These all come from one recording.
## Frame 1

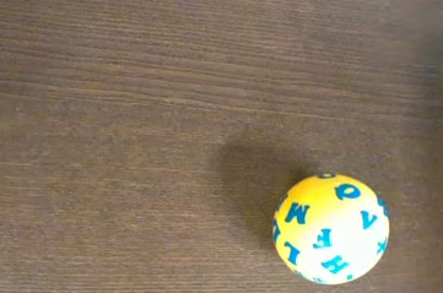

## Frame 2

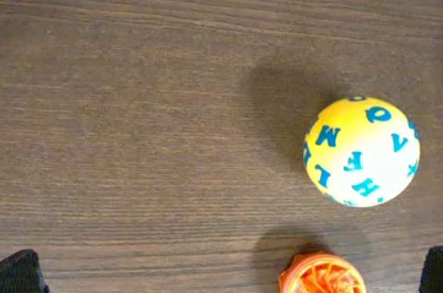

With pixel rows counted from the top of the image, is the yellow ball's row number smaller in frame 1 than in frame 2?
No
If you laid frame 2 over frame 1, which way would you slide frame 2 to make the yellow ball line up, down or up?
Down
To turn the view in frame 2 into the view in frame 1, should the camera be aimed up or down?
Up
